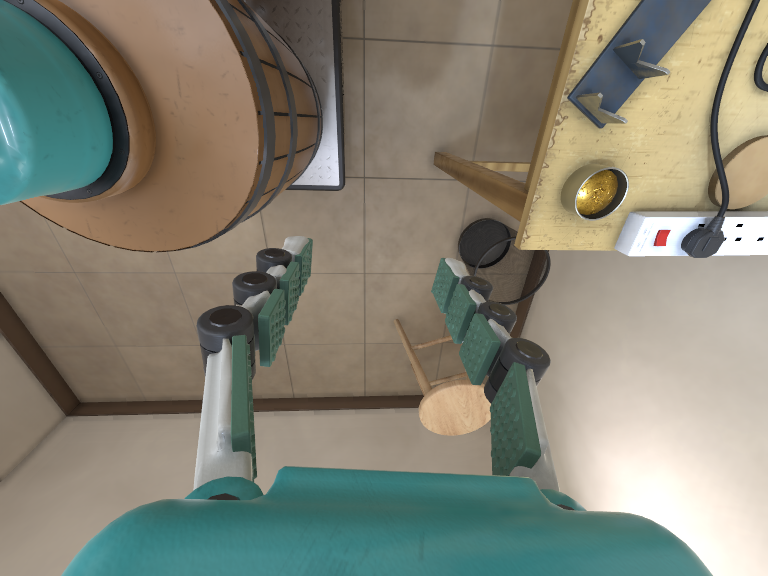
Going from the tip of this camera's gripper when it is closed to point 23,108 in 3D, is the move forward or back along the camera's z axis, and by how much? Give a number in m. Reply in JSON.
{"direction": "forward", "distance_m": 0.076}

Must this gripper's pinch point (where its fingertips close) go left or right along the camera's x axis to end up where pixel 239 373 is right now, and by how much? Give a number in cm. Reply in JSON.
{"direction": "left", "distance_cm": 3.1}

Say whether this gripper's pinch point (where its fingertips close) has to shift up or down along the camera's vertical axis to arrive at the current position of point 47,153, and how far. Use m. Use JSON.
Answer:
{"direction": "up", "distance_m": 0.111}

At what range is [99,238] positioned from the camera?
40.7cm

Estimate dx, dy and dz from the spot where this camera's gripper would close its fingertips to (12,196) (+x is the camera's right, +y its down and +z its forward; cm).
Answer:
(-31.7, -7.5, 10.3)

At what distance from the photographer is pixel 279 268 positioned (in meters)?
0.118

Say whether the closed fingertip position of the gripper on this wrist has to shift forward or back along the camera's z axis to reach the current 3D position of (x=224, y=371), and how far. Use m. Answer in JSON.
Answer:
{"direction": "back", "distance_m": 0.079}

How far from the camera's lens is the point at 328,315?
138.4cm

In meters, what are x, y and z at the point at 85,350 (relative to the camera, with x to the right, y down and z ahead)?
(-1.444, 0.302, 1.411)

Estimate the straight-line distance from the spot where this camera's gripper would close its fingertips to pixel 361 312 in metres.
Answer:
1.246

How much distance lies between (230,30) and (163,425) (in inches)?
71.35

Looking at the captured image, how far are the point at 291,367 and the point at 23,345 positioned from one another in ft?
3.846

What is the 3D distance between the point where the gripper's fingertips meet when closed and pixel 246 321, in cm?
7.5

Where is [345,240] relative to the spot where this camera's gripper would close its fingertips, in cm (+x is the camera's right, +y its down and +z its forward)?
(-15.5, -19.2, 105.3)

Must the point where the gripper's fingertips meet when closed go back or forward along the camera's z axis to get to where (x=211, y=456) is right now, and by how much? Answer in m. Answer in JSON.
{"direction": "back", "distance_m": 0.091}

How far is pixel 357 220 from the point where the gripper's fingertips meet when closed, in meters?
1.053

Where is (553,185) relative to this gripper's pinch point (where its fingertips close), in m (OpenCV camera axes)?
(0.227, -0.130, 0.234)

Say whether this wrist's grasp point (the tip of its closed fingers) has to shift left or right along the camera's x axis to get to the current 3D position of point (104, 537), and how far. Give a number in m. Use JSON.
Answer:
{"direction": "left", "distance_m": 0.027}

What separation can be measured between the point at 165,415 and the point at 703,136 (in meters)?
2.131

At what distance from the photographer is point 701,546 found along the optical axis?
64.8 centimetres
